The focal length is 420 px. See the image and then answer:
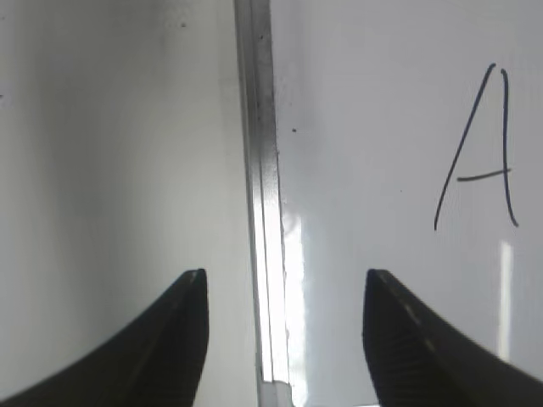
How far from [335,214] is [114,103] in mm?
147

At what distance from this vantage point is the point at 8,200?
0.240 metres

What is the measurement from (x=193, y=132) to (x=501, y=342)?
253mm

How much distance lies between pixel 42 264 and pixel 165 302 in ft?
0.618

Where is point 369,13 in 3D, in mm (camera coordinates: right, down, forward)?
(57, -103, 246)

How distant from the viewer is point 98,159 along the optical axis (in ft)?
0.795

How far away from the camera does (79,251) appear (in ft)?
0.819

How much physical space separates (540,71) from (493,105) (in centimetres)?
3.7

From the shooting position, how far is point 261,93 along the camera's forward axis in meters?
0.246

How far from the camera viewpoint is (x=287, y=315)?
27.1 centimetres

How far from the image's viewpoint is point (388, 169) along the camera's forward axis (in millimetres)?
264

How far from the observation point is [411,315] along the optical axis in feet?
0.296

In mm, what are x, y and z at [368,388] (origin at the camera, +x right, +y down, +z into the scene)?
(66, 136, 287)

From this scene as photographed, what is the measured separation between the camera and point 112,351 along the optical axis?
0.077 metres

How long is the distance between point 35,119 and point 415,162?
22.6 centimetres

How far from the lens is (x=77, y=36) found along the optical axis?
230 mm

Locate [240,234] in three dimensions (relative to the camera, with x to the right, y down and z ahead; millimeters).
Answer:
(-19, 28, 260)

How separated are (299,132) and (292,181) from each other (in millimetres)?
30
